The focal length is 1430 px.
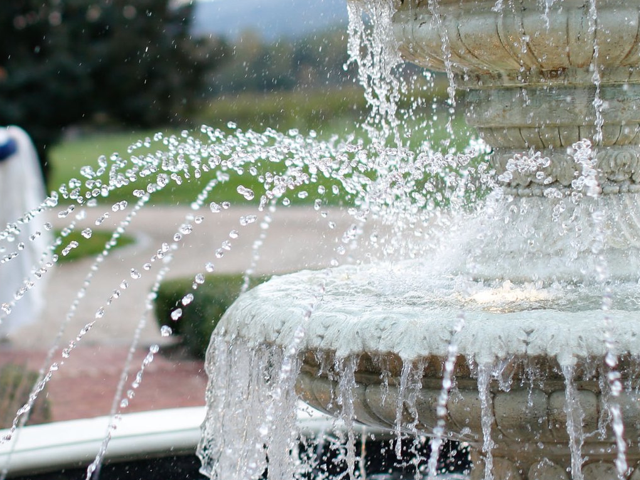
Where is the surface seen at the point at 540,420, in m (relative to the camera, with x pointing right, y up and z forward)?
(0.60, -0.49, 3.96)

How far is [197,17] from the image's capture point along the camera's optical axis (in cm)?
3911

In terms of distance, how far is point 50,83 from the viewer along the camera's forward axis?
34.8 m

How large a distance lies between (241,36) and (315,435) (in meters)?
38.5

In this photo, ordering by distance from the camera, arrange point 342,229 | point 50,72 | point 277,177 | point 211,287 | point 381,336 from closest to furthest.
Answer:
1. point 381,336
2. point 277,177
3. point 211,287
4. point 342,229
5. point 50,72

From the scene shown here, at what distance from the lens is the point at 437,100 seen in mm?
22748

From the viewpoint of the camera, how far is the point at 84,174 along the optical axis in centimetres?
515

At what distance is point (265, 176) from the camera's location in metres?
5.17

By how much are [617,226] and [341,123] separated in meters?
25.0

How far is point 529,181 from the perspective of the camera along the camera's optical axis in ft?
15.4

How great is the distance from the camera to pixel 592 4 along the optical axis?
4.11 m

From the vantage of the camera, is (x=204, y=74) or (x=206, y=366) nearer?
(x=206, y=366)

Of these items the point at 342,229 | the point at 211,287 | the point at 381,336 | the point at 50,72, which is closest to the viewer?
the point at 381,336

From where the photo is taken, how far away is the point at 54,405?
31.4ft

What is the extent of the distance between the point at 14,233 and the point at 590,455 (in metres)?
7.63

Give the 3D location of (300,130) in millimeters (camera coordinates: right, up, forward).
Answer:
(-368, 2068, 27116)

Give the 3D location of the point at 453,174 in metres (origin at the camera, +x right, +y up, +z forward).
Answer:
(0.58, 0.29, 6.29)

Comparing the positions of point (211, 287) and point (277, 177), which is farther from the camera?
point (211, 287)

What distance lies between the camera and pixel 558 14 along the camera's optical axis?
4154 mm

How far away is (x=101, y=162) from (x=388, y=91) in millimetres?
1644

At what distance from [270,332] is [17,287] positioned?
8.17m

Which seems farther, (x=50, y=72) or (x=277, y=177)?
(x=50, y=72)

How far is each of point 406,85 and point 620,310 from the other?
11035 millimetres
